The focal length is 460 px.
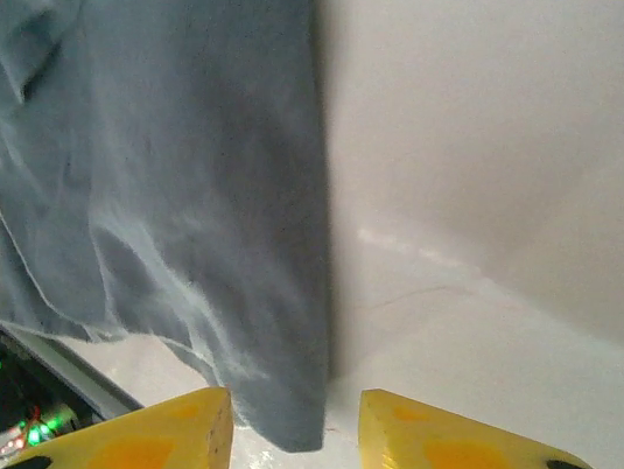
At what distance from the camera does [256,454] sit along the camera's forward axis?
202 mm

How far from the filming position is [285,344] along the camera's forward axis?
13.6 cm

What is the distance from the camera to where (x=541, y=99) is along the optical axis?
0.093 metres

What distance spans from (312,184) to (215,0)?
0.171ft

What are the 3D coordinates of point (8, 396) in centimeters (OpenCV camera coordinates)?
(-23.6, 12.5, 33.9)

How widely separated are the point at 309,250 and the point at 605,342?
0.242ft

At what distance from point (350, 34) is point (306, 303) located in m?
0.073

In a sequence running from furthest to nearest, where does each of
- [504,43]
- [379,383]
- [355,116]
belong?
1. [379,383]
2. [355,116]
3. [504,43]

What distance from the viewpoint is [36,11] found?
0.488ft

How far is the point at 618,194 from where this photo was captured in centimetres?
9.2

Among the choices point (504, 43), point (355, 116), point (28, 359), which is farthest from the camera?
point (28, 359)

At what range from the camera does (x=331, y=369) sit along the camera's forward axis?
15.4cm

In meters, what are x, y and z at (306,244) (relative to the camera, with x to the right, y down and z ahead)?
(-0.002, 0.003, 0.131)

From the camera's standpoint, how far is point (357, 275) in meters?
0.134

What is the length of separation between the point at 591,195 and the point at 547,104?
0.067 ft

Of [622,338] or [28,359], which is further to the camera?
[28,359]

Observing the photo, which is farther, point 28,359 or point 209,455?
point 28,359

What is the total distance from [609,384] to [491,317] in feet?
0.091

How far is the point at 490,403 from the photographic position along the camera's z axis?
0.124 m

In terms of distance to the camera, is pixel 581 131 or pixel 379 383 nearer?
pixel 581 131

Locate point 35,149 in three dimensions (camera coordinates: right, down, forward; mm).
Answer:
(-117, -36, 187)

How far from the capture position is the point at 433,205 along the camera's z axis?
114 millimetres

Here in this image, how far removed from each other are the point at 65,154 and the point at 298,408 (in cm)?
13.6
